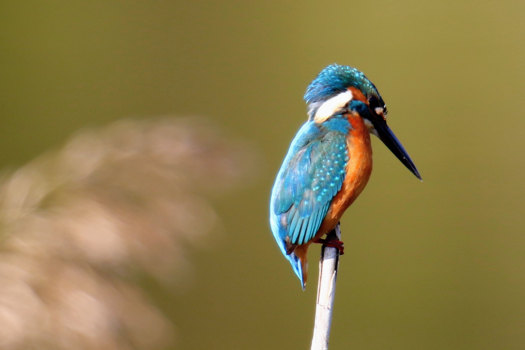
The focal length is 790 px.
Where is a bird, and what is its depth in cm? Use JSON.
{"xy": [329, 161], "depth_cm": 39.9}
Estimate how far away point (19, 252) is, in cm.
38.0
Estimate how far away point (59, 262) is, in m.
0.380
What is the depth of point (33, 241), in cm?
38.1
